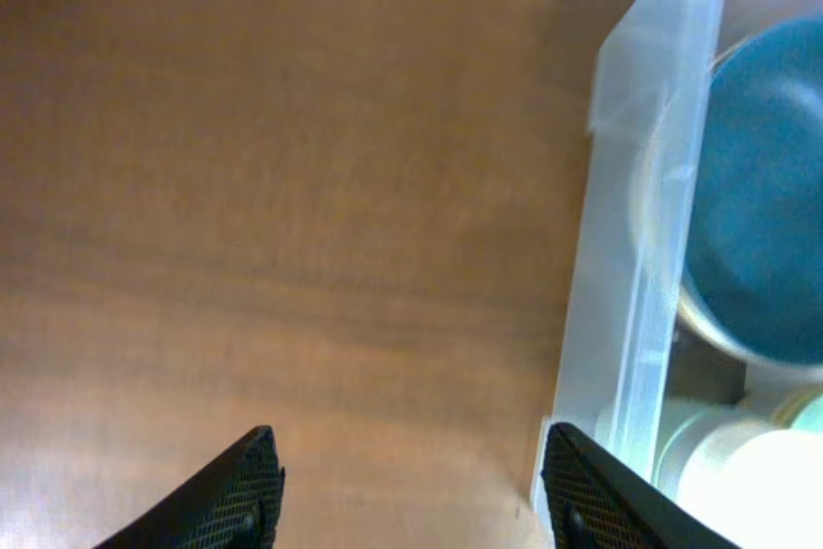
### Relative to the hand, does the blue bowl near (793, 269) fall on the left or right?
right

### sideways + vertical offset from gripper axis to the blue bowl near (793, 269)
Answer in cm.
26 centimetres right, 7 centimetres down

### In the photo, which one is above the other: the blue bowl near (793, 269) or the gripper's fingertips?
the blue bowl near (793, 269)

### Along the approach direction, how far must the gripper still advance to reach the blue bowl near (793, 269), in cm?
24 centimetres

